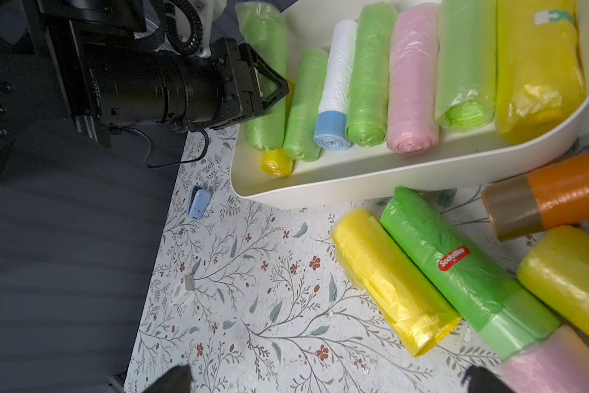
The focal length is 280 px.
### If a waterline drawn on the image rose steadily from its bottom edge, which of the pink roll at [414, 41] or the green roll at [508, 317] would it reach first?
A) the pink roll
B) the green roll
B)

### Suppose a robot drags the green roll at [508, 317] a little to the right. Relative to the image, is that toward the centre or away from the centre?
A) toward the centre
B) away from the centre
B)

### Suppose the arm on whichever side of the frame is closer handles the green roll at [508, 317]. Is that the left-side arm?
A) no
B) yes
A)

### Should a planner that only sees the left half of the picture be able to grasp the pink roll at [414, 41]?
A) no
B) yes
A)

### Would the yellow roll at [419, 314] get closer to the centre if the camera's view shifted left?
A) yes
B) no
B)

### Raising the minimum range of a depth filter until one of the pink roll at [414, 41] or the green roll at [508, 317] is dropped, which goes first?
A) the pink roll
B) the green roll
B)

